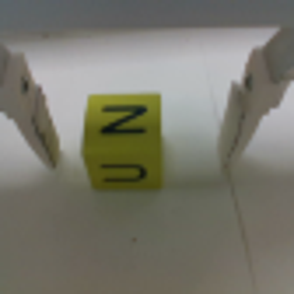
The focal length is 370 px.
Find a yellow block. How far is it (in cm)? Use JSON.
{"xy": [120, 148], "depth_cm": 15.7}
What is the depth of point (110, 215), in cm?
17.7
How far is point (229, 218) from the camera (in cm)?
17.4
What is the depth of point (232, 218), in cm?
17.4
